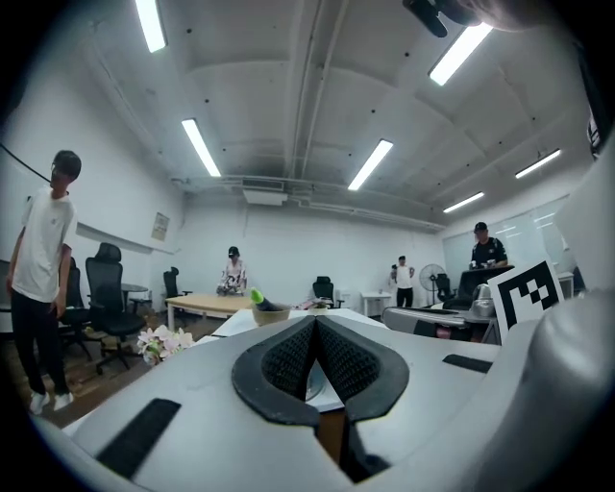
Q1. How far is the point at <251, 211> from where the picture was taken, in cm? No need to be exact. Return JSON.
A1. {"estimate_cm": 367}

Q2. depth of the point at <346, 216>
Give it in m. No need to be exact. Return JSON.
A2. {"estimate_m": 4.09}

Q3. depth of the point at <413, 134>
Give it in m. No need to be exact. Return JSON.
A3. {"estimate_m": 2.11}

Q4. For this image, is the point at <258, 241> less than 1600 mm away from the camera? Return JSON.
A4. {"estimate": false}

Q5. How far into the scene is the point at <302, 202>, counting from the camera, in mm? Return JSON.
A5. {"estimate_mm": 3552}

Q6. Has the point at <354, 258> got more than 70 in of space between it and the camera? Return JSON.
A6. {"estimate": true}

